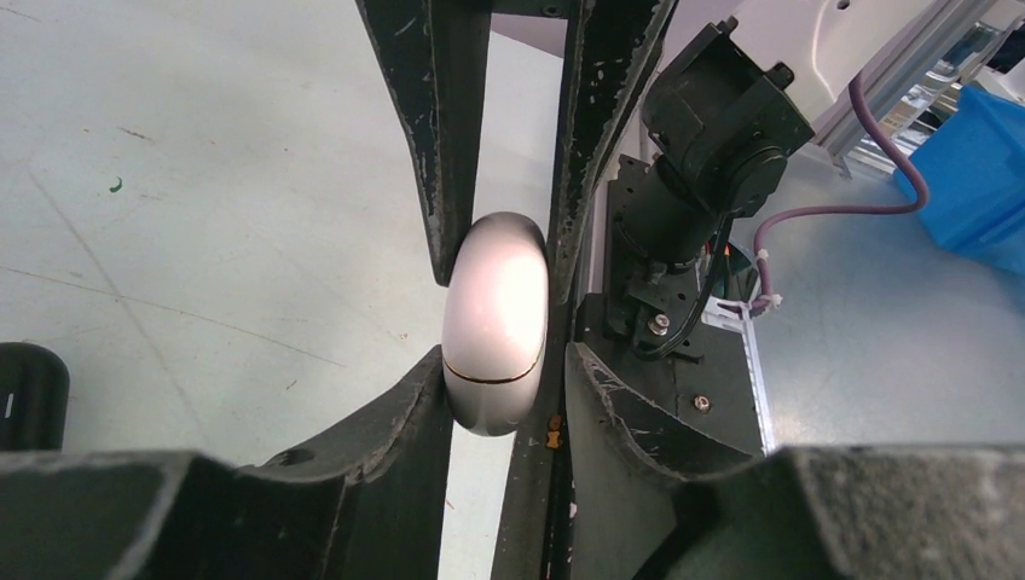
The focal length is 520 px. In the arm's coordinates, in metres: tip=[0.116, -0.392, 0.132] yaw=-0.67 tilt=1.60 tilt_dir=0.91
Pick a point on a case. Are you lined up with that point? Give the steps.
Case: pixel (496, 319)
Spot straight below the gripper: (507, 352)
Offset right in the picture ≈ -0.014 m
Offset up in the picture ≈ -0.020 m, ignoring height (the point only appears above the landing spot because of the viewpoint)
Picture right, in the arm's axes = (cos(yaw), sin(yaw)) = (cos(-0.67), sin(-0.67)) = (0.784, -0.621)
Picture up, in the arm's axes = (-sin(yaw), cos(yaw)) = (0.621, 0.784)
Move = offset right * picture right + offset up * picture up = -0.014 * (0.784, -0.621) + (-0.020) * (0.621, 0.784) = (-0.023, -0.007) m
Target = tip + move = (0.116, -0.392) + (-0.023, -0.007) = (0.093, -0.399) m
Length of the move = sqrt((-0.023)^2 + (-0.007)^2) = 0.024 m
Lined up (within 0.02 m)? 0.024 >= 0.02, so no
